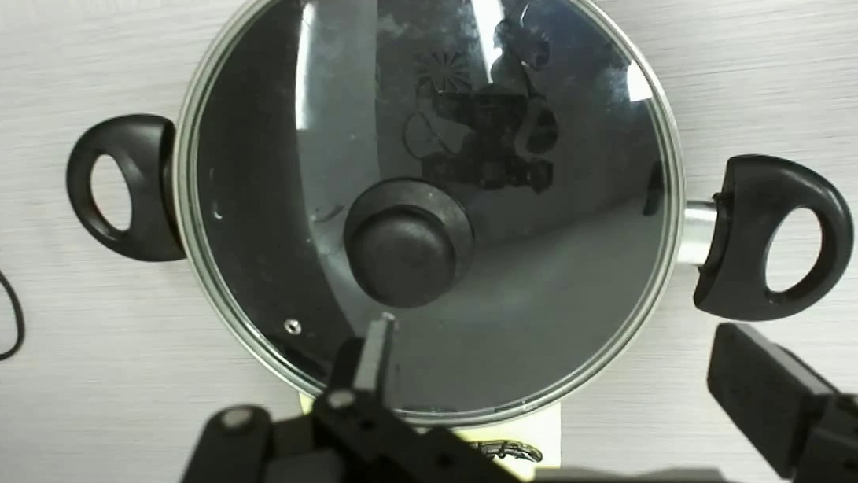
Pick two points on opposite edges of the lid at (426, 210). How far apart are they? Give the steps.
Physical span: about 24.8 cm
Endpoints: (178, 210), (683, 210)
Apparent span = 683 - 178 = 505 px
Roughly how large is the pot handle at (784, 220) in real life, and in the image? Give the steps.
Physical span: about 7.6 cm
Endpoints: (763, 320), (796, 164)
Apparent span = sqrt((796 - 763)^2 + (320 - 164)^2) = 159 px
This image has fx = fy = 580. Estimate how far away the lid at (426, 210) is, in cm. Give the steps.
Depth = focal length * physical span / apparent span = 580 * 24.8 / 505 = 28.5 cm
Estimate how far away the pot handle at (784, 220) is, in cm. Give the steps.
Depth = focal length * physical span / apparent span = 580 * 7.6 / 159 = 27.7 cm
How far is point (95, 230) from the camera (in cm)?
31.0
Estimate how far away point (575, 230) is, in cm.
27.8
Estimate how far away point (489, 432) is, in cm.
47.8
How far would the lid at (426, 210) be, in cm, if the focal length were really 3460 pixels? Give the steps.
Depth = focal length * physical span / apparent span = 3460 * 24.8 / 505 = 169.9 cm
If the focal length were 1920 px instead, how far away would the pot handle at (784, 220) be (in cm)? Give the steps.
Depth = focal length * physical span / apparent span = 1920 * 7.6 / 159 = 91.8 cm
